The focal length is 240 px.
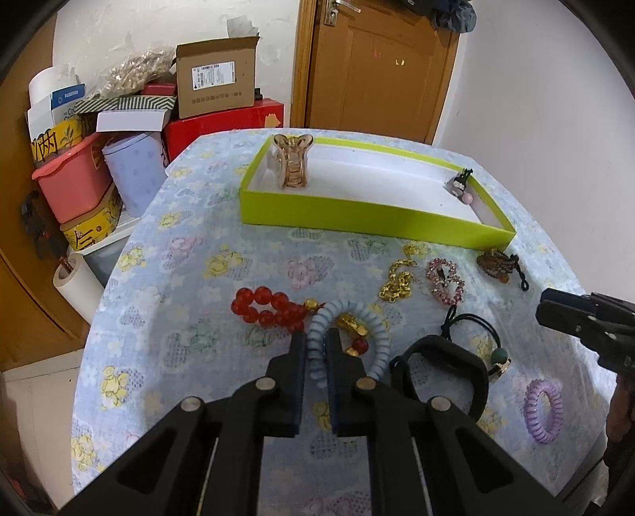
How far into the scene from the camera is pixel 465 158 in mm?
429

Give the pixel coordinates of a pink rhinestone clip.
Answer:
[445,279]

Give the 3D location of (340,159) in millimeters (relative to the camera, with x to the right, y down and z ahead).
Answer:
(35, -149, 297)

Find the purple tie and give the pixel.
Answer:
[543,411]

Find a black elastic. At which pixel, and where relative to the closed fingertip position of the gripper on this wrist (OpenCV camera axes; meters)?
(476, 329), offset (0.122, 0.008, 0.019)

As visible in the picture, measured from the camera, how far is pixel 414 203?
0.251m

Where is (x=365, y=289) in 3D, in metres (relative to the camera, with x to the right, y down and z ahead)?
(0.036, 0.012, 0.166)

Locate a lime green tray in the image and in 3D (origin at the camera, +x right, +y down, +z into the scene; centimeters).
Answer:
(369, 214), at (4.5, -4.7, 19.1)

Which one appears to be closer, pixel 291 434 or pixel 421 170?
pixel 291 434

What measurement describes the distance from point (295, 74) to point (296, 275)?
935 mm

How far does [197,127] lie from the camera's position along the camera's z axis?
0.583 metres

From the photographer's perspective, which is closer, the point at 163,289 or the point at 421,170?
the point at 163,289

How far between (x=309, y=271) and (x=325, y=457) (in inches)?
4.75

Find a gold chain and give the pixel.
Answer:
(397, 279)

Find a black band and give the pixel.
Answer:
(449, 364)

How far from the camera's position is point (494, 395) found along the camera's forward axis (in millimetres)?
115

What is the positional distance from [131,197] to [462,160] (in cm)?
87.3

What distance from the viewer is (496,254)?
196 millimetres

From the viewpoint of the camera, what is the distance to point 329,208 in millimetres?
188

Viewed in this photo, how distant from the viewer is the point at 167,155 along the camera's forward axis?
60.5cm

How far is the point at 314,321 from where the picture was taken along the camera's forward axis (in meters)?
0.130

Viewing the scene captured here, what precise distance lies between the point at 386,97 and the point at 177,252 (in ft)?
3.858

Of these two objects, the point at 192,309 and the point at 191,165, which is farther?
the point at 191,165
